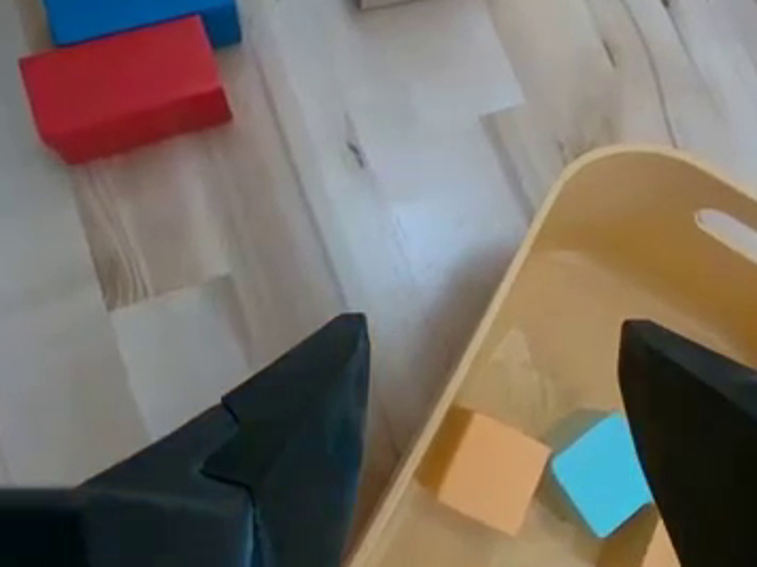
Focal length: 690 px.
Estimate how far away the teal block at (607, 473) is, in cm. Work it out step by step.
True size ≈ 3.1 cm
Edges: (577, 435), (637, 512)
Size in pixels = √((637 - 577)² + (512 - 435)²) = 98 px
Depth = focal length · true size / size in pixels = 690 · 3.1 / 98 = 21.8 cm
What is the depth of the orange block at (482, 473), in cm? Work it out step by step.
True size ≈ 3.1 cm
Edges: (462, 515), (507, 424)
Size in pixels = √((507 - 462)² + (515 - 424)²) = 102 px
Depth = focal length · true size / size in pixels = 690 · 3.1 / 102 = 21.0 cm
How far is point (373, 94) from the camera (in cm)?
27.1
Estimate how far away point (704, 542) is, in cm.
8.0
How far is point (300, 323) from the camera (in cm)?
24.7
